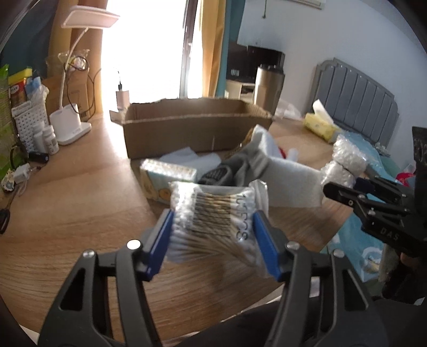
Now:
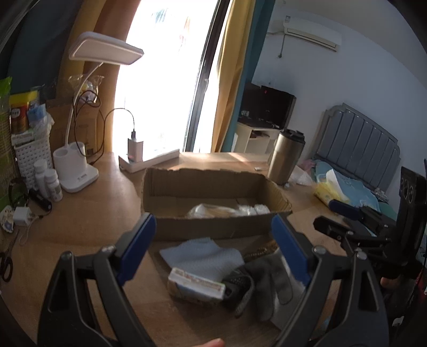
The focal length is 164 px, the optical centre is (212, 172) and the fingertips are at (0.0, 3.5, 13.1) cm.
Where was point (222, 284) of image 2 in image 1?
[194, 169]
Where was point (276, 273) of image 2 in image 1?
[253, 158]
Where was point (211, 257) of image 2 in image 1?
[190, 161]
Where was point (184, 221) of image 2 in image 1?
[159, 122]
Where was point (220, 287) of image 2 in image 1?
[192, 171]
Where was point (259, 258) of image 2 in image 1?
[236, 153]
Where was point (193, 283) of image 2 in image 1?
[163, 169]
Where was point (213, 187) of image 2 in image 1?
[195, 113]
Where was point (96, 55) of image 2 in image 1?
[82, 22]
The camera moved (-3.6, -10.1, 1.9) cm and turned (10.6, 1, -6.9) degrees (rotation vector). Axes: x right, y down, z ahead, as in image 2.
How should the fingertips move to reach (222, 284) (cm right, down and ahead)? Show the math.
Same point in image 1: (194, 169)
Lens distortion: too large to triangulate
Depth by eye ≈ 15.4 cm
Right of the camera ≈ 1.1 cm
Down from the camera ≈ 12.7 cm
From the fingertips = (right, down, depth) - fingertips = (1.1, 12.7, 15.4) - (0.0, 3.5, 13.1) = (1.1, 9.2, 2.3) cm
Between the fingers? no
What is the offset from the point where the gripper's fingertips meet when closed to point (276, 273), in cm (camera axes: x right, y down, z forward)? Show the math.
Same point in image 1: (253, 158)
Lens distortion: too large to triangulate
Depth by eye ≈ 17.1 cm
Right of the camera ≈ 8.3 cm
Down from the camera ≈ 13.1 cm
From the fingertips = (right, down, depth) - fingertips = (8.3, 13.1, 17.1) - (0.0, 3.5, 13.1) = (8.3, 9.6, 4.0) cm
Between the fingers? no
